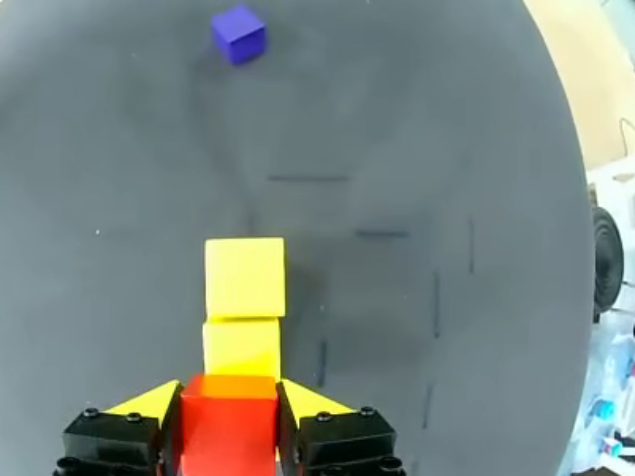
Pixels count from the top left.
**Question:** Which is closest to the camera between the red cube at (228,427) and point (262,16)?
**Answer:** The red cube at (228,427)

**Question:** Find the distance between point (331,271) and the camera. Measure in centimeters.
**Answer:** Around 21.8 cm

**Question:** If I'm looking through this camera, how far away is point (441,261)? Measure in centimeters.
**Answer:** Around 23.0 cm

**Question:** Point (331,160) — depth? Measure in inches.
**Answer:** Around 8.9 in

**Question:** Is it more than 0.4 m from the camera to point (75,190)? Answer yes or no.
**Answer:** No

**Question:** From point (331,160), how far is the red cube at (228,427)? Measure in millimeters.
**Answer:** Around 182 mm

